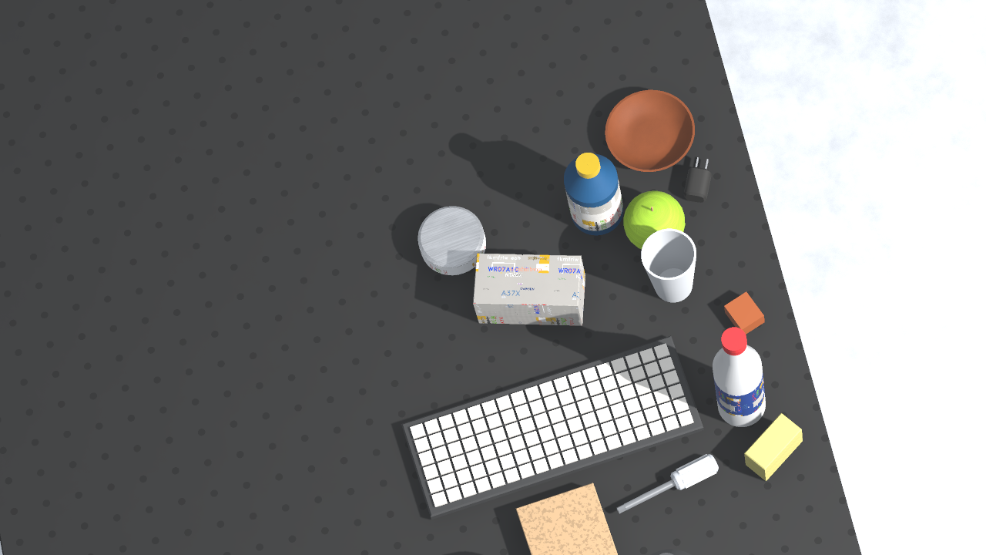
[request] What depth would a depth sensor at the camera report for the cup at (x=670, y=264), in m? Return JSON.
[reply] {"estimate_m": 4.4}
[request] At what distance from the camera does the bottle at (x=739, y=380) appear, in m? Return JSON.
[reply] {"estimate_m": 4.2}
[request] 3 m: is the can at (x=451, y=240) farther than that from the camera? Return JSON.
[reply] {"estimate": true}
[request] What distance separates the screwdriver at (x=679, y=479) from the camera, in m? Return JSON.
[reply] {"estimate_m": 4.3}
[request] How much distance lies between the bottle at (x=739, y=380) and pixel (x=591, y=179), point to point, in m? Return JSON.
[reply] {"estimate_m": 0.3}
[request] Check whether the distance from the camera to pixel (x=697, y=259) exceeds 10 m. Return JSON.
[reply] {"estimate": false}
